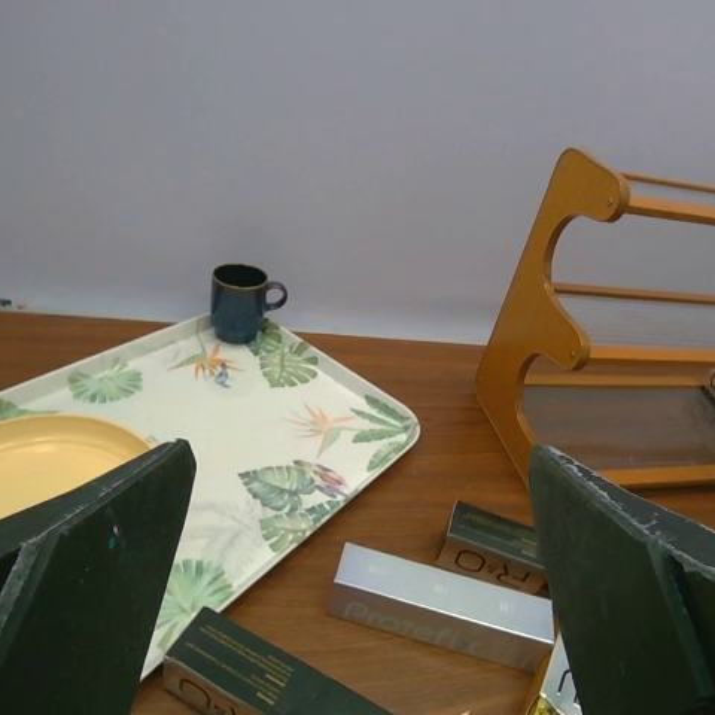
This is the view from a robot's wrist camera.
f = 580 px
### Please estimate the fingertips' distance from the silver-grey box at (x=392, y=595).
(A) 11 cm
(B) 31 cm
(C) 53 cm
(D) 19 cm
B

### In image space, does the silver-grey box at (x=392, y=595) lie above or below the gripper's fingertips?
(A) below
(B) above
A

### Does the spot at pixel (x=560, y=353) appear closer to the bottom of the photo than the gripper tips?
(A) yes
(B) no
B

